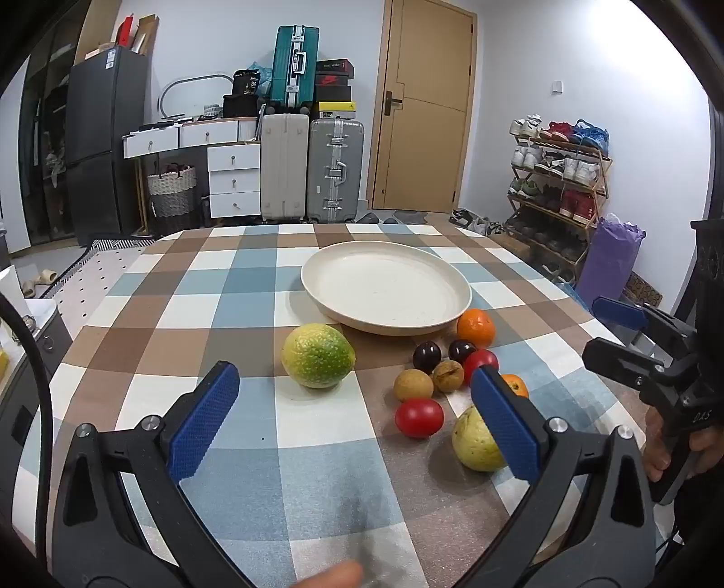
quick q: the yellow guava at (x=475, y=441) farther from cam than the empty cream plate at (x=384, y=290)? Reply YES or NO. NO
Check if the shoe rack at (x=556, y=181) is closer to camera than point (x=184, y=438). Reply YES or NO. NO
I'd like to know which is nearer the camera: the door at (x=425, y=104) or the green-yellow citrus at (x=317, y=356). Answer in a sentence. In this photo, of the door at (x=425, y=104) and the green-yellow citrus at (x=317, y=356), the one closer to the camera is the green-yellow citrus.
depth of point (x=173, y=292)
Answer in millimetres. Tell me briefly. The camera is separated from point (x=173, y=292) by 332 millimetres.
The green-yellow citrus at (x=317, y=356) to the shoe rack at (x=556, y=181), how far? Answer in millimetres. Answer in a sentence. The real-world distance between the green-yellow citrus at (x=317, y=356) and the shoe rack at (x=556, y=181) is approximately 2025 millimetres.
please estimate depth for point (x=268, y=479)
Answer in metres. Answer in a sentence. Seen from the camera, point (x=268, y=479) lies at a depth of 0.15 metres.
